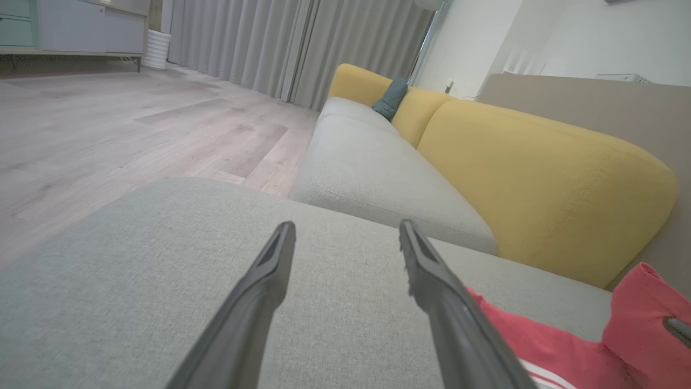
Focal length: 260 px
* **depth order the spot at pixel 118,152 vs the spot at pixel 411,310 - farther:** the spot at pixel 118,152
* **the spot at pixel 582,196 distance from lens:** 23.5 in
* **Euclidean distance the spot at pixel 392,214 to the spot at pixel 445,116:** 38.4 in
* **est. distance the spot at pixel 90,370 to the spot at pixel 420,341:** 10.3 in
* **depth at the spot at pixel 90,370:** 6.4 in
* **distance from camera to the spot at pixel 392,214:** 25.4 in
